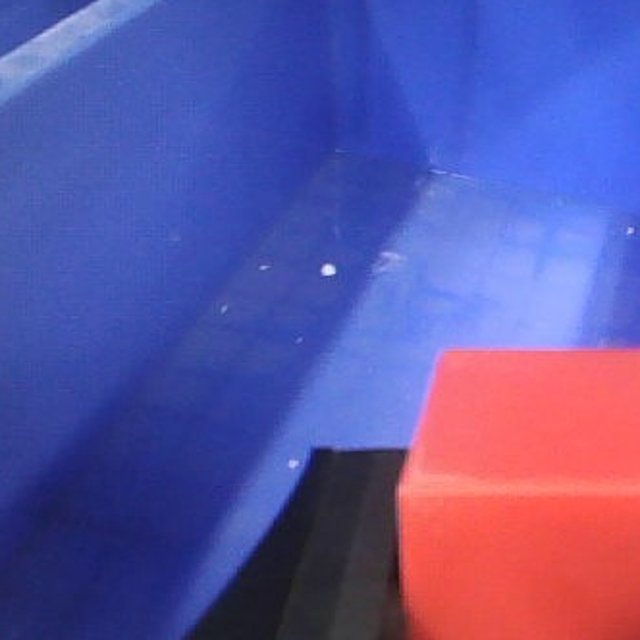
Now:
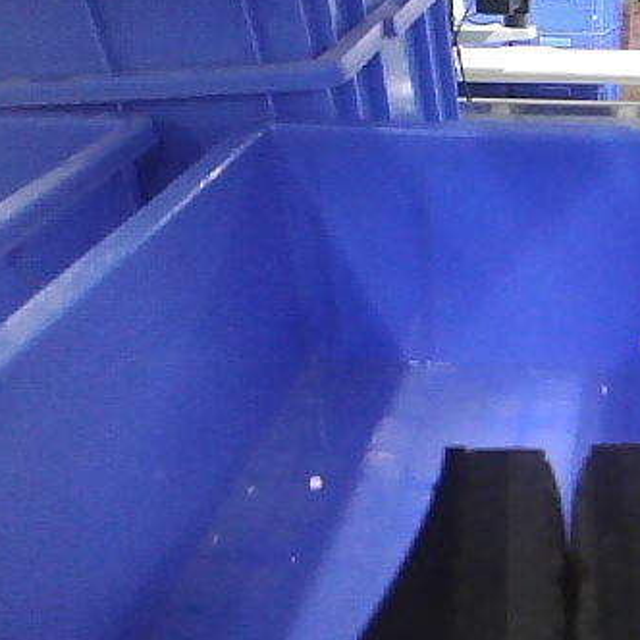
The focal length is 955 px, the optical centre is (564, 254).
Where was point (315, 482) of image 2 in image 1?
[328, 270]
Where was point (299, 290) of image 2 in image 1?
[332, 75]
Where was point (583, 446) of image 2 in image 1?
[601, 281]
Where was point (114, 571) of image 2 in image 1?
[121, 318]
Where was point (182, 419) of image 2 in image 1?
[203, 181]
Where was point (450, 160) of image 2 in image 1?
out of view
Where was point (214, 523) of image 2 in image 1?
[223, 292]
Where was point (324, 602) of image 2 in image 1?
[327, 385]
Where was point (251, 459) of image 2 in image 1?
[265, 237]
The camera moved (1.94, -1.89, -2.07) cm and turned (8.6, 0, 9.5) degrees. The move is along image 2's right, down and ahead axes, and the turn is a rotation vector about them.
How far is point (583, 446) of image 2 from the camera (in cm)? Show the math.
Match in image 1: (601, 281)
Lens distortion: small
Corrected for the turn = (601, 281) rotated by (-8.6, 0, -9.5) degrees = (618, 419)
Shift in x = 618 − 583 = 35 px
Pixels from centre = 618 − 564 = 54 px
Depth = (focal length × move right − pixels from centre × move ahead) ÷ shift = (955 × 1.94 − 54 × (-2.07)) ÷ 35 = (1852.7 − (-111.78)) ÷ 35 = 1964.48 ÷ 35 = 56.1 cm
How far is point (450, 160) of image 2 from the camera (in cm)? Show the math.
Match in image 1: out of view, so can't triangulate
Depth by eye ≈ 58.0 cm
